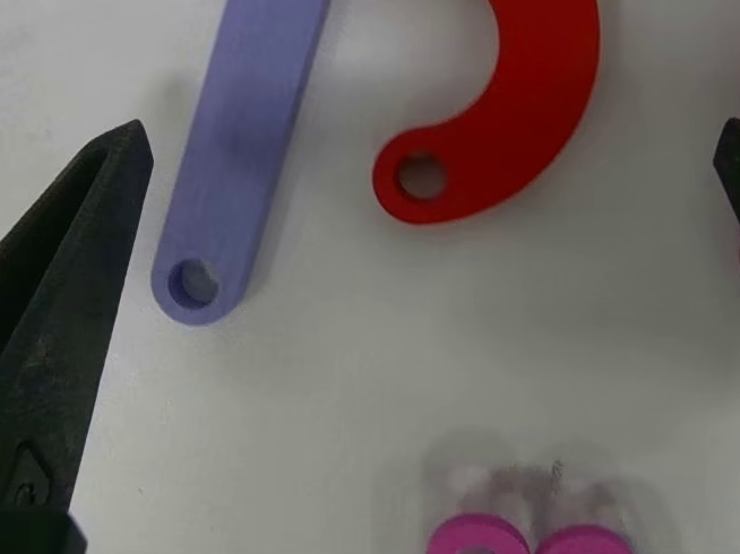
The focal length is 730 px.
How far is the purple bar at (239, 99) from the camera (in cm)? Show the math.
Physical span: about 1.9 cm
Edges: (200, 88), (297, 116)
Span in the image = sqrt((297 - 200)^2 + (116 - 88)^2) = 101 px
Distance from the camera = focal length * physical span / span in the image = 730 * 1.9 / 101 = 13.7 cm
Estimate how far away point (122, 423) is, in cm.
15.2
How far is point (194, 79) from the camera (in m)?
0.146
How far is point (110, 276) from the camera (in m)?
0.101
